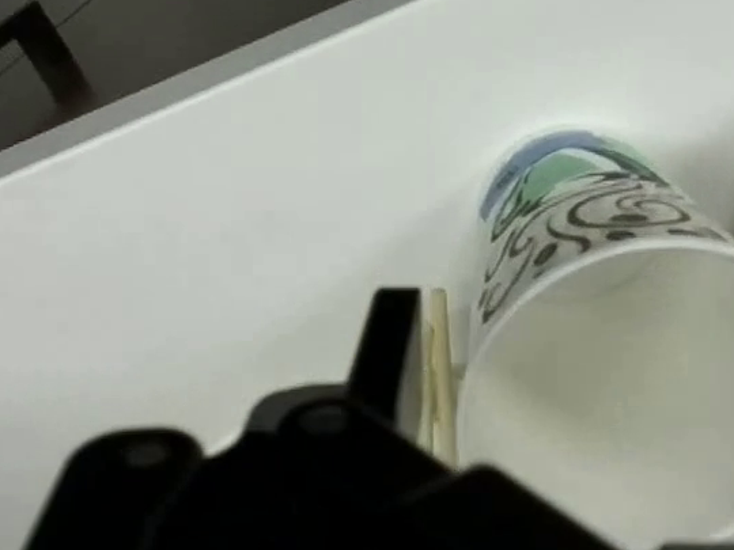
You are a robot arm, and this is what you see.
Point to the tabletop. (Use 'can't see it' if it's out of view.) [193, 289]
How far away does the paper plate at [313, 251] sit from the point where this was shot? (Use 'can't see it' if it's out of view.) can't see it
